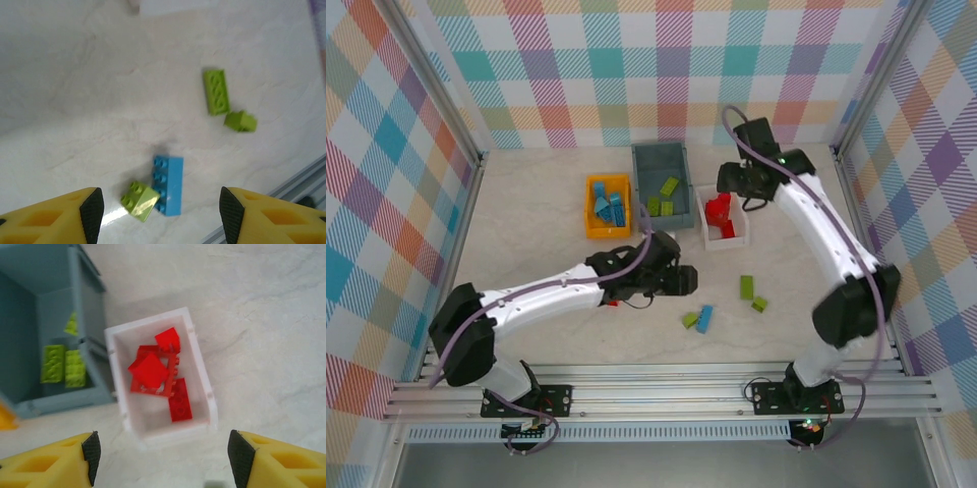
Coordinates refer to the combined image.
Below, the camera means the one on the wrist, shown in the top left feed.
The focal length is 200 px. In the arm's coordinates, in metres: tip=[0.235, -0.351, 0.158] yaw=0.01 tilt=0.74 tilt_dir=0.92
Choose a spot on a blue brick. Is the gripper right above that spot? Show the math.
Blue brick: pixel (170, 185)
Going straight down, the gripper lands at: (97, 168)
Error right in the picture ≈ 0.071 m
Error up in the picture ≈ -0.020 m
Picture right, in the arm's axes = (cos(yaw), sin(yaw)) = (cos(0.01), sin(0.01)) = (1.000, 0.010)
Picture up, in the arm's axes = (-sin(yaw), cos(yaw)) = (-0.010, 1.000)
Move = error right × picture right + error up × picture up = 0.071 × (1.000, 0.010) + (-0.020) × (-0.010, 1.000) = (0.071, -0.019) m
Goal = tip + move = (0.235, -0.351) + (0.071, -0.019) = (0.306, -0.370) m
Distance to move = √(0.071² + (-0.019)²) = 0.073 m
Lined up (within 0.02 m)? 0.073 ≥ 0.02, so no
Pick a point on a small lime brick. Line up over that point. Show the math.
Small lime brick: pixel (139, 200)
Going straight down, the gripper lands at: (97, 168)
Error right in the picture ≈ 0.035 m
Error up in the picture ≈ -0.030 m
Picture right, in the arm's axes = (cos(yaw), sin(yaw)) = (cos(0.01), sin(0.01)) = (1.000, 0.010)
Picture up, in the arm's axes = (-sin(yaw), cos(yaw)) = (-0.010, 1.000)
Move = error right × picture right + error up × picture up = 0.035 × (1.000, 0.010) + (-0.030) × (-0.010, 1.000) = (0.035, -0.030) m
Goal = tip + move = (0.235, -0.351) + (0.035, -0.030) = (0.270, -0.381) m
Distance to move = √(0.035² + (-0.030)²) = 0.046 m
Lined up already (within 0.02 m)? 0.046 ≥ 0.02, so no
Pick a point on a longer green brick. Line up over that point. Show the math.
Longer green brick: pixel (216, 91)
Going straight down, the gripper lands at: (97, 168)
Error right in the picture ≈ 0.155 m
Error up in the picture ≈ 0.097 m
Picture right, in the arm's axes = (cos(yaw), sin(yaw)) = (cos(0.01), sin(0.01)) = (1.000, 0.010)
Picture up, in the arm's axes = (-sin(yaw), cos(yaw)) = (-0.010, 1.000)
Move = error right × picture right + error up × picture up = 0.155 × (1.000, 0.010) + 0.097 × (-0.010, 1.000) = (0.154, 0.099) m
Goal = tip + move = (0.235, -0.351) + (0.154, 0.099) = (0.389, -0.252) m
Distance to move = √(0.154² + 0.099²) = 0.183 m
Lined up already (within 0.02 m)? 0.183 ≥ 0.02, so no
